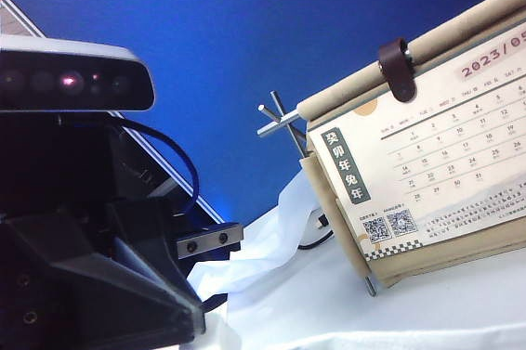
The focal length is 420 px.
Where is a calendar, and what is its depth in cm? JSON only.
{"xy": [484, 152], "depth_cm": 27.0}
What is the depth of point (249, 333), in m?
0.41
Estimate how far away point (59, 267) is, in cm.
14.6
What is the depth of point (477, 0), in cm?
43.2
